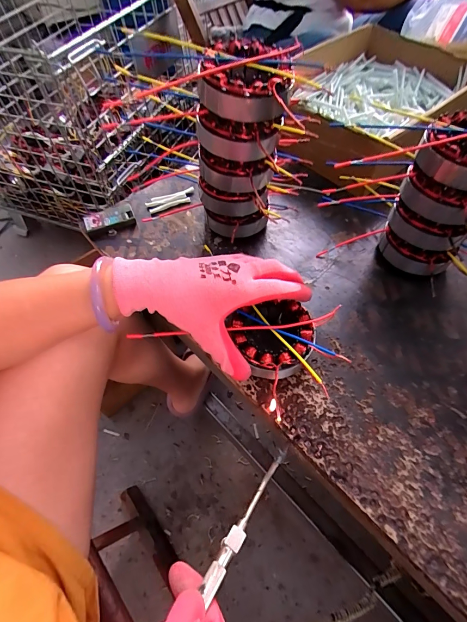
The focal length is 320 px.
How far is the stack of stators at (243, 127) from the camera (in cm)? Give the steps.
Opposite edges: (244, 38), (237, 240)
Actual size ≈ 23.1 cm
Size in the image = sqrt((244 - 237)^2 + (240 - 38)^2) = 202 px
Distance from the camera = focal length * actual size / size in the image = 320 * 23.1 / 202 = 36.6 cm
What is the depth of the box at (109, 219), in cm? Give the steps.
Opposite edges: (83, 230), (134, 213)
Actual size ≈ 7.4 cm
Size in the image = sqrt((134 - 83)^2 + (230 - 213)^2) = 54 px
Distance from the camera = focal length * actual size / size in the image = 320 * 7.4 / 54 = 43.9 cm
